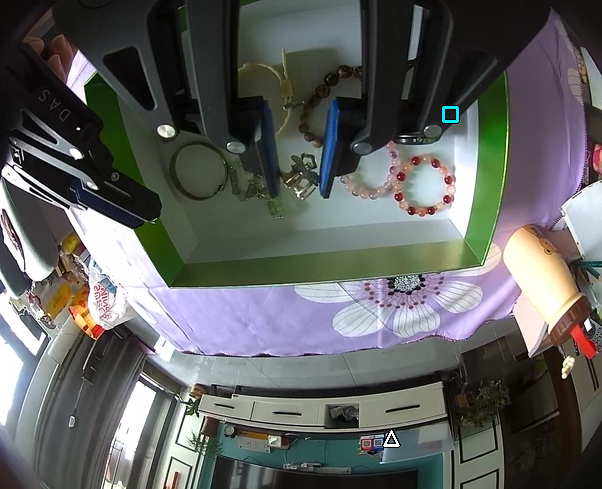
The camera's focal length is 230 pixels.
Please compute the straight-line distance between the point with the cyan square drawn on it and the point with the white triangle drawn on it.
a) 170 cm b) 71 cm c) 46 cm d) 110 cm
a
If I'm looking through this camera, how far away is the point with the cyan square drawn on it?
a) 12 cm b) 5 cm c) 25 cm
b
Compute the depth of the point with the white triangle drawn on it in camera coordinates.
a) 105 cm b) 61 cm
a
